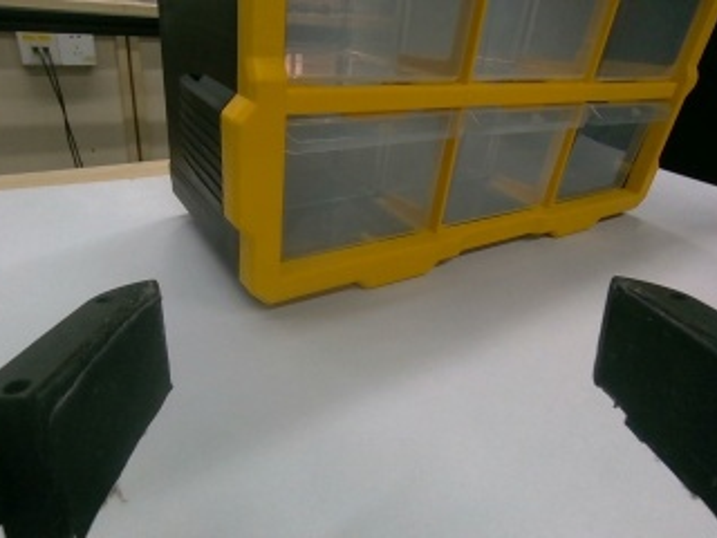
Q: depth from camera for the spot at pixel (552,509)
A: Approximately 19.0cm.
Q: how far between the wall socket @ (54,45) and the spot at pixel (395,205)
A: Approximately 140.4cm.
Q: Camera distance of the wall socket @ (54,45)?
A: Approximately 127.2cm.
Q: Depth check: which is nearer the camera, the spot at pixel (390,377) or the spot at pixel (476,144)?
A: The spot at pixel (390,377).
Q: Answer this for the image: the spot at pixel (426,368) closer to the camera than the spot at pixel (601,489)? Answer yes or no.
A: No.
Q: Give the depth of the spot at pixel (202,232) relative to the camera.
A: Approximately 34.4cm.
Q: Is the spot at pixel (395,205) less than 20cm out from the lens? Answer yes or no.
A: No.
